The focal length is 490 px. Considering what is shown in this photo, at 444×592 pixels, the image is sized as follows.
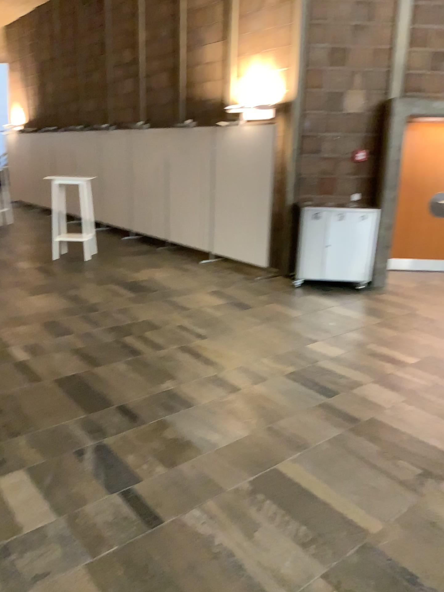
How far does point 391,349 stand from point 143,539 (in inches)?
112

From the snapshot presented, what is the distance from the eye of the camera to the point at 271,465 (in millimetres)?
2590

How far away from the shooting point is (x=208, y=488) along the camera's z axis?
7.84ft

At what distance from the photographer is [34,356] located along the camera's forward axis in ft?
12.6

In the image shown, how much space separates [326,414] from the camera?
312 centimetres

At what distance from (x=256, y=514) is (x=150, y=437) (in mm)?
822

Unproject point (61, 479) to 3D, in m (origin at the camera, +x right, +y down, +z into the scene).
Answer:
(-0.78, 0.89, 2.41)

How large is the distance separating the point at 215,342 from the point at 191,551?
7.61 ft

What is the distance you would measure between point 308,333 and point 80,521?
284cm

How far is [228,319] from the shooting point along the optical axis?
15.9ft

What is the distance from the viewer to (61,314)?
4801mm

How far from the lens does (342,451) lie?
8.97 feet

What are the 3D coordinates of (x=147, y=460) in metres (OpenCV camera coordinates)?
(-0.39, 0.86, 2.59)

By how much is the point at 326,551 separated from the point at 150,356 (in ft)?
7.18

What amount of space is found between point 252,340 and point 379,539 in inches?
92.2

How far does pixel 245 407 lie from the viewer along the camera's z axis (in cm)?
319

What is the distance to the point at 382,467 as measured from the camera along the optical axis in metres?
2.60

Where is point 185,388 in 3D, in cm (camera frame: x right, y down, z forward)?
(-25, 64, 341)
